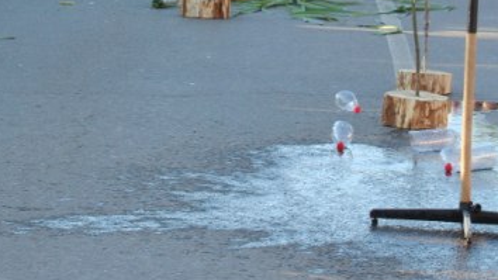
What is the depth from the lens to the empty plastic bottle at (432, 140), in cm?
909.4
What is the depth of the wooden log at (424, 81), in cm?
1033.6
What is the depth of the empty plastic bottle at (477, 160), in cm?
861.7
